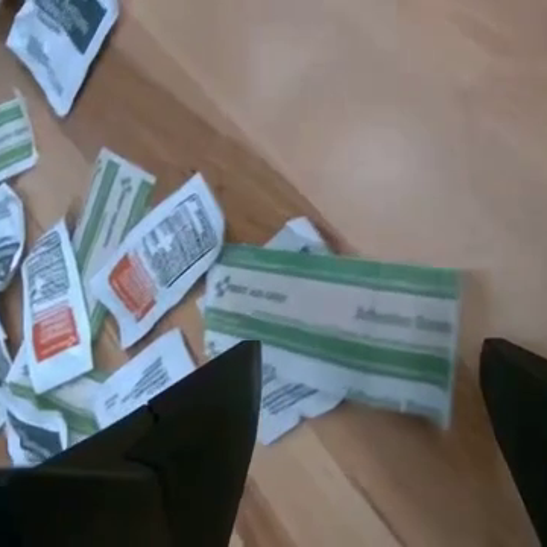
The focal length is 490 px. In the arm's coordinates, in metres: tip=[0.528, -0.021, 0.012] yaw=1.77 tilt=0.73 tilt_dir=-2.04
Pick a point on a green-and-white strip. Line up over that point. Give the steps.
Green-and-white strip: pixel (339, 344)
Spot straight below the gripper: (400, 353)
Error right in the picture ≈ -0.017 m
Error up in the picture ≈ 0.001 m
Picture right, in the arm's axes = (cos(yaw), sin(yaw)) = (cos(1.77), sin(1.77)) = (-0.198, 0.980)
Picture up, in the arm's axes = (-sin(yaw), cos(yaw)) = (-0.980, -0.198)
Move = error right × picture right + error up × picture up = -0.017 × (-0.198, 0.980) + 0.001 × (-0.980, -0.198) = (0.002, -0.017) m
Goal = tip + move = (0.528, -0.021) + (0.002, -0.017) = (0.530, -0.038) m
Distance to move = √(0.002² + (-0.017)²) = 0.017 m
Lined up already (within 0.02 m)? 0.017 < 0.02, so yes
